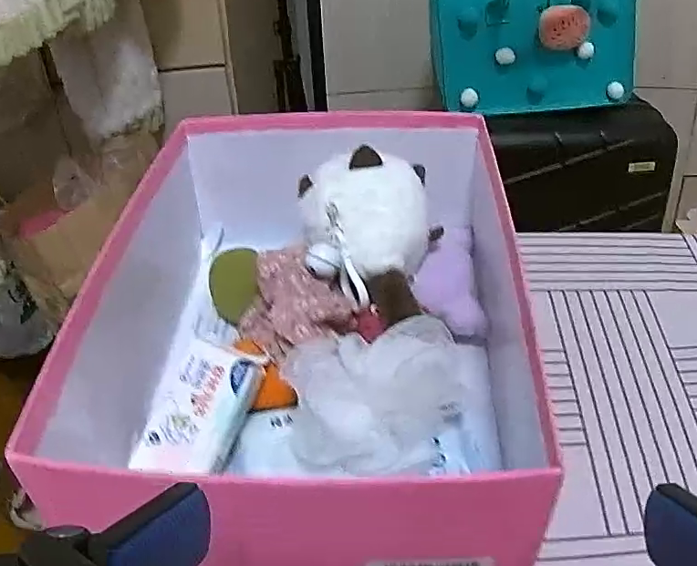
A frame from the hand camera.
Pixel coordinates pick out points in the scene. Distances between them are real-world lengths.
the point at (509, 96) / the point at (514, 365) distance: 29 inches
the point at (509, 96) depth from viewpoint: 37 inches
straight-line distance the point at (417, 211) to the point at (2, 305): 39 inches
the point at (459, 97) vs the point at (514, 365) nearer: The point at (514, 365)
